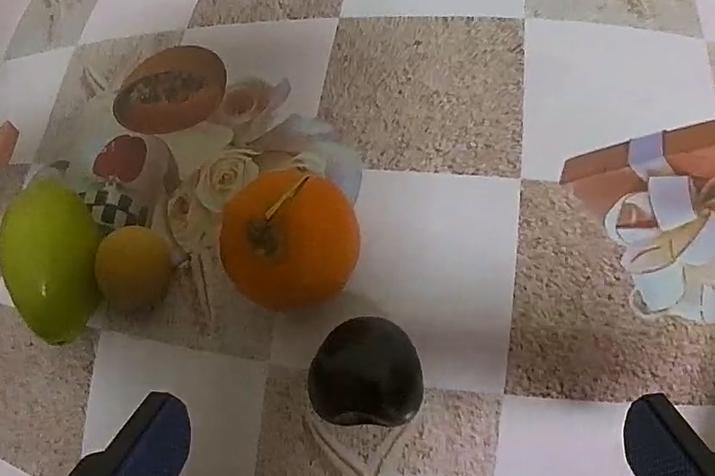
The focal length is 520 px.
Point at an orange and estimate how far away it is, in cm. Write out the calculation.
Location: (289, 230)
Edge pixels: (220, 252), (358, 224)
Size in pixels = sqrt((358 - 220)^2 + (252 - 224)^2) = 141 px
Real size ≈ 3.6 cm
Distance = focal length * real size / size in pixels = 520 * 3.6 / 141 = 13.3 cm
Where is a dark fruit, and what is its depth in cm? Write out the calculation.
Location: (365, 376)
Edge pixels: (308, 371), (422, 371)
Size in pixels = 422 - 308 = 114 px
Real size ≈ 2.7 cm
Distance = focal length * real size / size in pixels = 520 * 2.7 / 114 = 12.3 cm
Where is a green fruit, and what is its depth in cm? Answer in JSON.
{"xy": [48, 234], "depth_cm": 13.3}
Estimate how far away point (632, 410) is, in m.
0.100
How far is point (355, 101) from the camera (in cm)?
16.4
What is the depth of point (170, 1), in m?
0.195
